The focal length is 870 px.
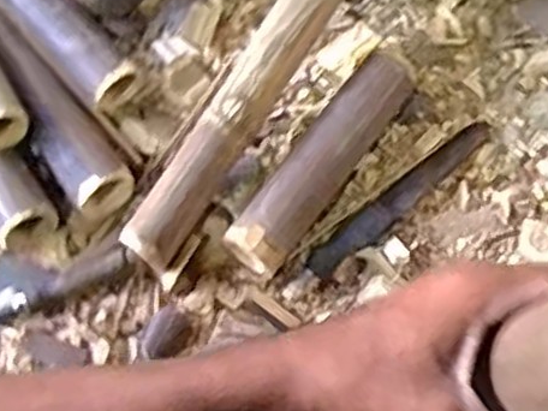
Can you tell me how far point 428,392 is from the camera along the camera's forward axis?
1.224ft

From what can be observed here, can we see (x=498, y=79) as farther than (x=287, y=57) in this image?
Yes

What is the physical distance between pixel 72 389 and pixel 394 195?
527 mm

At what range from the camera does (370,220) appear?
0.848 metres

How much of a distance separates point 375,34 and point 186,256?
33.5 cm

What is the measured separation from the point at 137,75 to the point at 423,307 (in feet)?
1.803

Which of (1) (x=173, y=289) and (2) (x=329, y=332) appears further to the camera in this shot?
(1) (x=173, y=289)

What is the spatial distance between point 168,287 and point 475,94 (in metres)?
0.386

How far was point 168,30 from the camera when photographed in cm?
92.7

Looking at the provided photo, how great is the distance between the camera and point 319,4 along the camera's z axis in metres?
0.817

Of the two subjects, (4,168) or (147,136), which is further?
(147,136)

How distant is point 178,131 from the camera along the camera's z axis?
87.4 cm

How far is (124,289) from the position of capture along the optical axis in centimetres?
80.2

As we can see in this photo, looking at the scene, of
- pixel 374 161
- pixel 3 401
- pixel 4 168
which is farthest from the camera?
pixel 374 161

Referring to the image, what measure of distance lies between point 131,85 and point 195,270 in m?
0.200

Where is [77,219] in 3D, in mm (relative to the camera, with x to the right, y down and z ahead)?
(-187, 13, 822)

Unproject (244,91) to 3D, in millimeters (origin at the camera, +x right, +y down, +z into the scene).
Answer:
(-28, -106, 804)

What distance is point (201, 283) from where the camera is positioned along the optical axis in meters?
0.810

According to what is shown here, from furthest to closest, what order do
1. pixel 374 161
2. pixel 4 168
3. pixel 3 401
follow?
pixel 374 161, pixel 4 168, pixel 3 401

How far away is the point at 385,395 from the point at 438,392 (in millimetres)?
22

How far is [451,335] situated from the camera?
15.06 inches

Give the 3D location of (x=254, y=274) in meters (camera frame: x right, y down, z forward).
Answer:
(-0.019, 0.065, 0.818)

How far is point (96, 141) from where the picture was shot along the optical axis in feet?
2.705
